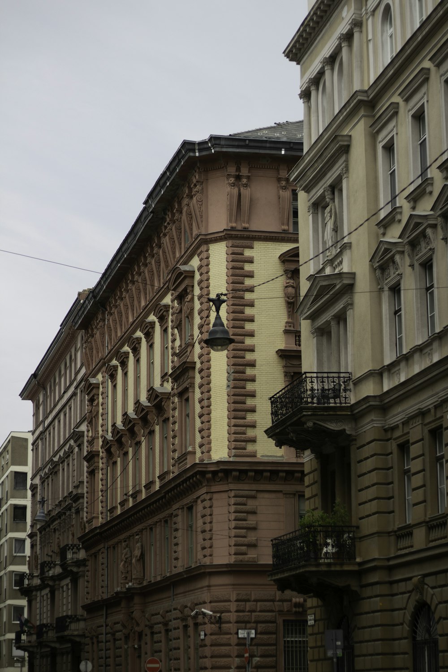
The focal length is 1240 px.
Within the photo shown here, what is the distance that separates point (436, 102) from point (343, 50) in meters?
6.71

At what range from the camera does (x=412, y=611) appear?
2914 centimetres

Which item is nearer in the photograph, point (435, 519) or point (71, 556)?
point (435, 519)

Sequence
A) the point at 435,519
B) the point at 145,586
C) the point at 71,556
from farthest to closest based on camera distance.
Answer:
the point at 71,556
the point at 145,586
the point at 435,519

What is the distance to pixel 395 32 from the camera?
1245 inches

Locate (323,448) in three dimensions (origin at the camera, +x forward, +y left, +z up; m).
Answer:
(34.97, -2.81, -3.16)

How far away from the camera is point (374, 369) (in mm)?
31453

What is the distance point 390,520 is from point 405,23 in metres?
12.4

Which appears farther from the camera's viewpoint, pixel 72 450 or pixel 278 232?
pixel 72 450

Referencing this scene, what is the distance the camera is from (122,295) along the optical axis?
205ft

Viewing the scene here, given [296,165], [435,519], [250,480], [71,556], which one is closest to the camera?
[435,519]

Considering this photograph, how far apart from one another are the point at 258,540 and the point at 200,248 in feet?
37.0

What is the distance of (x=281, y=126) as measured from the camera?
52.9 metres

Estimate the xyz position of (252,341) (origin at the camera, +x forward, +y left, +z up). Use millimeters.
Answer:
(46031, -1071, -208)

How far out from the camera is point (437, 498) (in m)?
28.3

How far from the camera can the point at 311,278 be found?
36.3 metres

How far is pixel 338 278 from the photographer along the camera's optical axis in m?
33.5

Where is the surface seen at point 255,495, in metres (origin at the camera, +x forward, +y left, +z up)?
(44.72, -1.14, -5.74)

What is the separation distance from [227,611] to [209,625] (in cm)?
84

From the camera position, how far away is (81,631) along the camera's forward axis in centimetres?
6950

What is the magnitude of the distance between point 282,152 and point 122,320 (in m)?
18.2

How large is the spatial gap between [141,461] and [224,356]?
40.0 feet

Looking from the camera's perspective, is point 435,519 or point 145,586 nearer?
point 435,519
